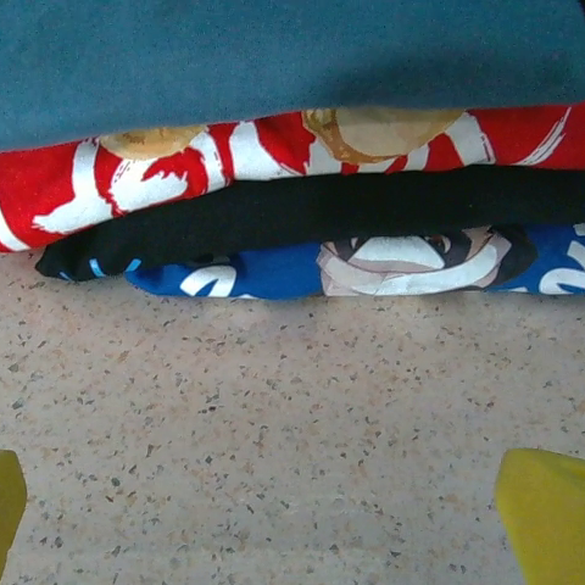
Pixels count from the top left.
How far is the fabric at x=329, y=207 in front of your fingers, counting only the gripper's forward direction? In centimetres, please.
The fabric at x=329, y=207: 11 centimetres.
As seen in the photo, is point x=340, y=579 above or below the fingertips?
Point x=340, y=579 appears below the fingertips in the photo.
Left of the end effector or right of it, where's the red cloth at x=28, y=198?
Left, no doubt.
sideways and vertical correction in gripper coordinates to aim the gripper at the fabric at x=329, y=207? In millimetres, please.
The sideways and vertical offset from the gripper's axis to the fabric at x=329, y=207 is 28 millimetres to the right and 22 millimetres up.
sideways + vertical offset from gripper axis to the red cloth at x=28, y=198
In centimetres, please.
Shift 9 centimetres to the left and 3 centimetres up.
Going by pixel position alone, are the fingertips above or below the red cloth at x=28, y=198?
In the picture, the fingertips are below the red cloth at x=28, y=198.
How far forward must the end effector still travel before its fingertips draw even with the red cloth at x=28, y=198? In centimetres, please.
Approximately 11 centimetres.
